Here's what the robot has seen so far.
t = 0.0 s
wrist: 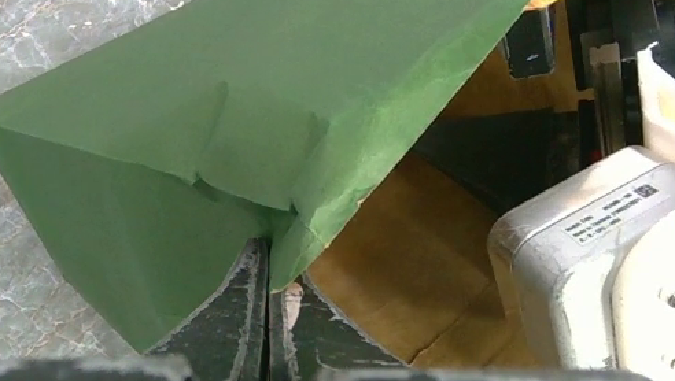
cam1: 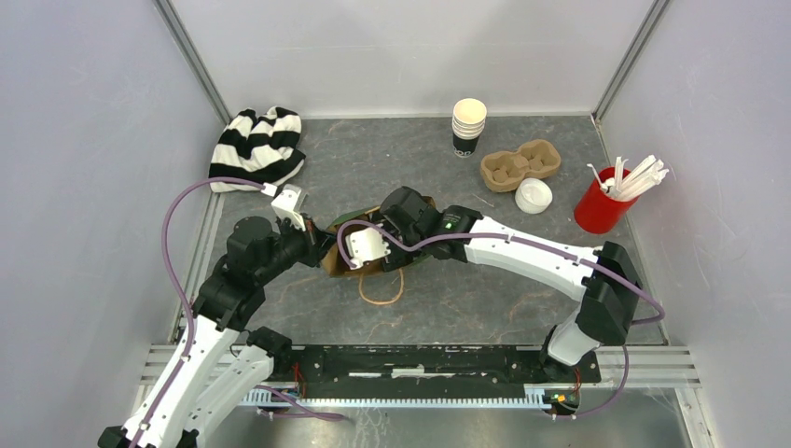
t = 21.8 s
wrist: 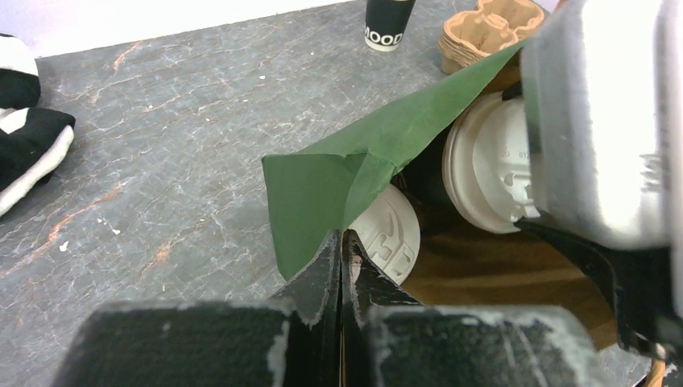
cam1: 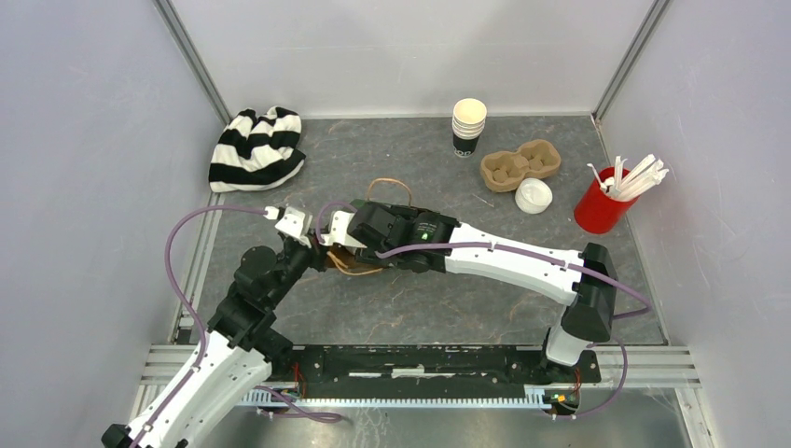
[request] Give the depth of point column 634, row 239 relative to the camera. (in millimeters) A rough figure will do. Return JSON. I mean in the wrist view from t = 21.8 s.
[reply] {"result_mm": 51}
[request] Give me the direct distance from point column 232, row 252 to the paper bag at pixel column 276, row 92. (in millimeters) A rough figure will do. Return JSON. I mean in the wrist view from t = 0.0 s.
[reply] {"result_mm": 44}
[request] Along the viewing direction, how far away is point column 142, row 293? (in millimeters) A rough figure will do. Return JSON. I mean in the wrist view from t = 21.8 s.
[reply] {"result_mm": 332}
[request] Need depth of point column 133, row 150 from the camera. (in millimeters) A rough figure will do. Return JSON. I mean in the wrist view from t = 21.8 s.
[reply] {"result_mm": 421}
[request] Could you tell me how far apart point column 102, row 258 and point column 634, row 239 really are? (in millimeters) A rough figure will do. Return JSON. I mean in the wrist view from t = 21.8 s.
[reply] {"result_mm": 416}
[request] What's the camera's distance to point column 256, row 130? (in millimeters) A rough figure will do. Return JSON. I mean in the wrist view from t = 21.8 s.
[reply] {"result_mm": 460}
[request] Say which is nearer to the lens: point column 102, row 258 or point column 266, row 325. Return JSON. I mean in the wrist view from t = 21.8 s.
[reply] {"result": "point column 266, row 325"}
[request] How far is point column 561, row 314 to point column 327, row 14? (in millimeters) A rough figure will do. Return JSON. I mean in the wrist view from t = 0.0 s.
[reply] {"result_mm": 111}
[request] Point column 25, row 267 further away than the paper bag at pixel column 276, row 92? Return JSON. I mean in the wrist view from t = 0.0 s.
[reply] {"result": true}
